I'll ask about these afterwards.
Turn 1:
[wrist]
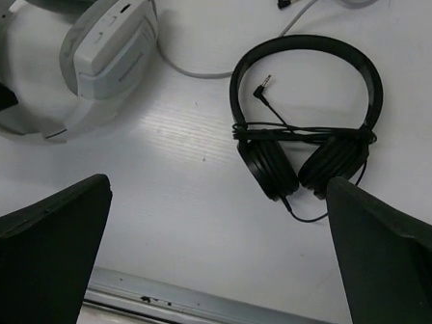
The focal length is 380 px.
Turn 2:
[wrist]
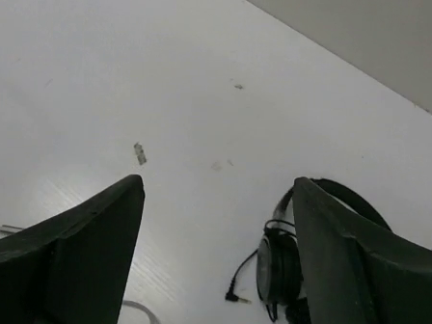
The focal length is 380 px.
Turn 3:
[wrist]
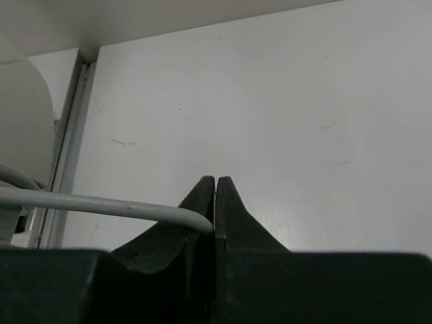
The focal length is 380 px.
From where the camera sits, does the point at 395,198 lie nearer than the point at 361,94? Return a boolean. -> true
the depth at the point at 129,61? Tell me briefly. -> Somewhere near 704 mm.
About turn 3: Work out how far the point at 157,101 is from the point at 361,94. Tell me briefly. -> Just about 324 mm.
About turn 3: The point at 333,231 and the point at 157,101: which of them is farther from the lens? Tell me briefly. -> The point at 157,101.
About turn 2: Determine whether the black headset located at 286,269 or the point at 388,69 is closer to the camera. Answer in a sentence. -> The black headset located at 286,269 is nearer the lens.
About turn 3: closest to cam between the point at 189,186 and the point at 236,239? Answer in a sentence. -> The closer one is the point at 236,239.
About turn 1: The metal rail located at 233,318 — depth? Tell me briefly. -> Maybe 401 mm.
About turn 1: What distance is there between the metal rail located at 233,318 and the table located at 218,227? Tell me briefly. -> About 94 mm.
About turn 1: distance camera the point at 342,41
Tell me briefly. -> Around 394 mm.
